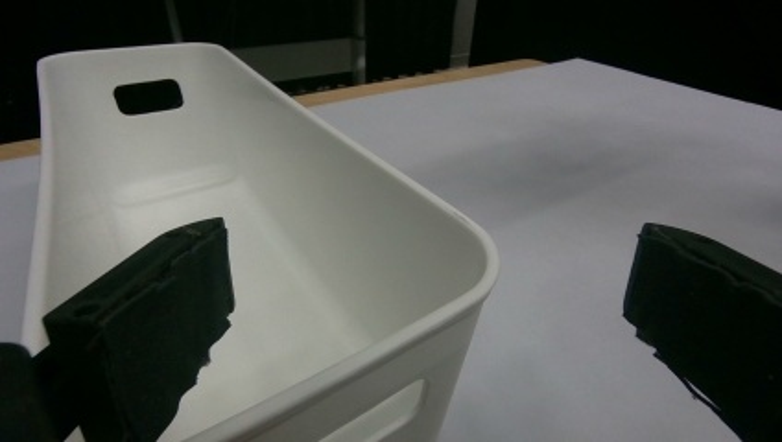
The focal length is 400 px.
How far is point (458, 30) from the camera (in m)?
2.449
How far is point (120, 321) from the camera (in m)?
0.057
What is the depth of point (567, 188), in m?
0.320
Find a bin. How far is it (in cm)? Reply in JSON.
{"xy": [277, 240], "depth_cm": 24.7}
